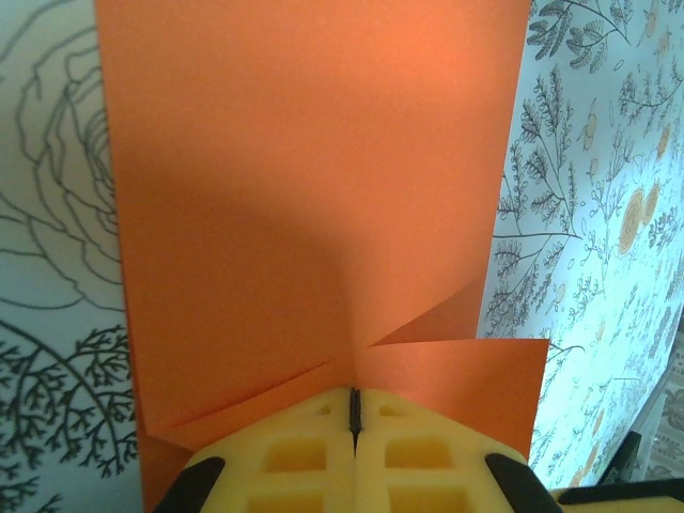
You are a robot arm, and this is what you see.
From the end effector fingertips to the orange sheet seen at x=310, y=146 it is 5.8 centimetres.
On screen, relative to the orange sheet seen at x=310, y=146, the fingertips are lower.
